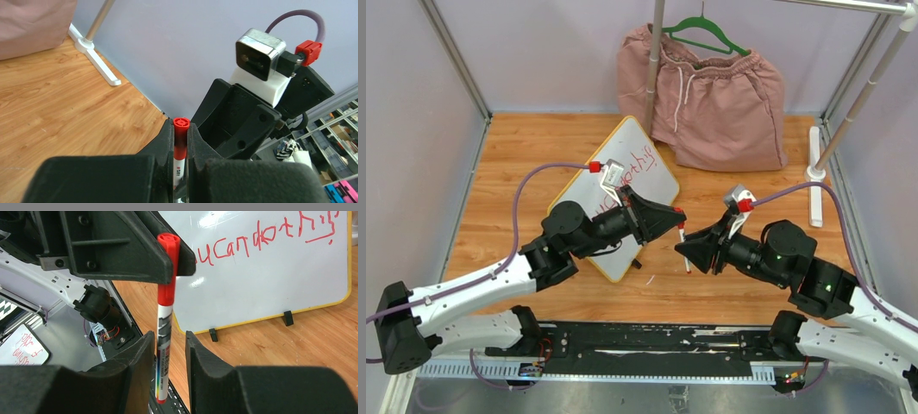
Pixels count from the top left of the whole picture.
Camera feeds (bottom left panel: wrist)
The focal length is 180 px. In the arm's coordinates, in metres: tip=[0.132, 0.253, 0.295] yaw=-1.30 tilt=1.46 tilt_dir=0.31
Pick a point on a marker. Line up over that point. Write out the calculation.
Marker: at (163, 350)
Spot straight below the gripper: (221, 393)
Offset right in the picture ~ 0.001 m
Offset up in the picture ~ -0.018 m (measured parallel to the ground, though from here the point appears above the landing spot)
Picture right, in the arm's axes = (cos(yaw), sin(yaw)) = (cos(-1.30), sin(-1.30)) = (0.267, -0.964)
Picture up, in the arm's axes = (-sin(yaw), cos(yaw)) = (0.964, 0.267)
Move = offset right * picture right + offset up * picture up = 0.001 * (0.267, -0.964) + (-0.018) * (0.964, 0.267) = (-0.017, -0.006) m
Goal = tip + move = (0.132, 0.253) + (-0.017, -0.006) = (0.115, 0.247) m
Distance to move = sqrt((-0.017)**2 + (-0.006)**2) = 0.018 m
Lined up to begin with (within 0.02 m)? 0.018 < 0.02, so yes
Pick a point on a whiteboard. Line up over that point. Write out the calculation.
Whiteboard: at (261, 287)
Spot straight below the gripper: (221, 393)
Offset right in the picture ~ 0.117 m
Offset up in the picture ~ 0.176 m
Picture right, in the arm's axes = (cos(yaw), sin(yaw)) = (cos(-1.30), sin(-1.30)) = (0.267, -0.964)
Picture up, in the arm's axes = (-sin(yaw), cos(yaw)) = (0.964, 0.267)
Move = offset right * picture right + offset up * picture up = 0.117 * (0.267, -0.964) + 0.176 * (0.964, 0.267) = (0.201, -0.066) m
Goal = tip + move = (0.132, 0.253) + (0.201, -0.066) = (0.333, 0.187) m
Distance to move = sqrt(0.201**2 + (-0.066)**2) = 0.212 m
Lined up to begin with (within 0.02 m)? 0.212 >= 0.02, so no
